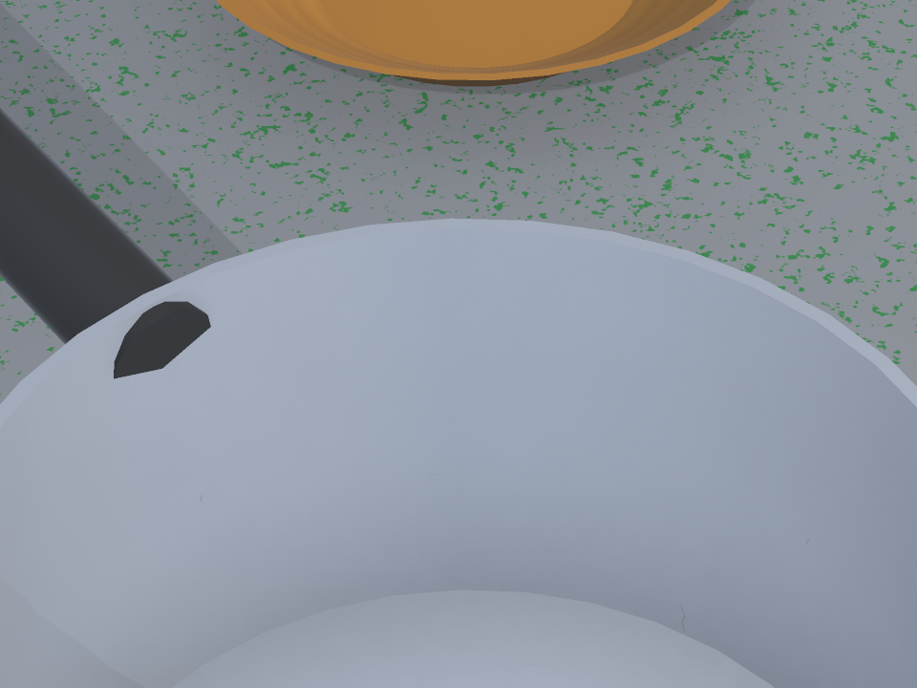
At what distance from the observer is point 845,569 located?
1.456ft

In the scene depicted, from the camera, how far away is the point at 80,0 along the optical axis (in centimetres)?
68.5

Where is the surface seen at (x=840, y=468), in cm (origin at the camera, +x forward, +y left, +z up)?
(43.3, -6.8, -2.2)

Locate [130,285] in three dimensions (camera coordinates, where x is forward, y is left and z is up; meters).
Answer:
(0.433, 0.058, 0.010)

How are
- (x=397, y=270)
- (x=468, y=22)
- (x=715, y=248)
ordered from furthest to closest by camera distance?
(x=468, y=22) → (x=715, y=248) → (x=397, y=270)

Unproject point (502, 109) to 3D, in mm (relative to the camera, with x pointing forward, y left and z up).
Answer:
(640, -12, 61)

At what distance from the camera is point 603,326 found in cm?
45.3

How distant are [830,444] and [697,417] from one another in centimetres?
3.1

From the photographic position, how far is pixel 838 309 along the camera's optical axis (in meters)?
0.575

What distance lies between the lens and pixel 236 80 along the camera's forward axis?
0.653m

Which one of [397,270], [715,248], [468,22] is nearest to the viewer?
[397,270]

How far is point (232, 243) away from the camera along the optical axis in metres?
0.598

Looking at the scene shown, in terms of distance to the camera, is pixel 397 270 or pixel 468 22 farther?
pixel 468 22

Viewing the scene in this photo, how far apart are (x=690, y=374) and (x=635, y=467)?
0.094 ft

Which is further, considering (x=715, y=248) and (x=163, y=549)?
(x=715, y=248)

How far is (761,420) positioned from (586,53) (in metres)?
0.220

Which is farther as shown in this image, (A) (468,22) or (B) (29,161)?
(A) (468,22)

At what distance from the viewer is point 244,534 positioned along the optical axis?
47.4 centimetres

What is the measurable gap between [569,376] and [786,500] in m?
0.047

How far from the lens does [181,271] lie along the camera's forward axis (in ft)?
1.935

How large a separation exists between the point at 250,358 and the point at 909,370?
0.582ft

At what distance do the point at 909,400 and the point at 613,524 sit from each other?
0.091 meters

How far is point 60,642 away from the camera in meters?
0.443
